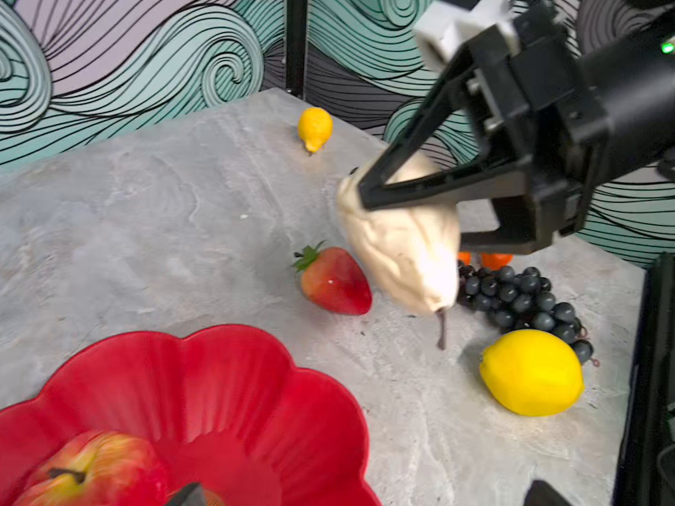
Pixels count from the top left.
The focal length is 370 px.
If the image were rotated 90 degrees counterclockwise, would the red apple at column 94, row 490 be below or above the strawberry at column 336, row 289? below
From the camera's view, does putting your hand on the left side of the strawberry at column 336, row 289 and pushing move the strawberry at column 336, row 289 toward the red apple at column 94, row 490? no
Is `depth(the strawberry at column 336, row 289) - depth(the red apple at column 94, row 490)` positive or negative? positive
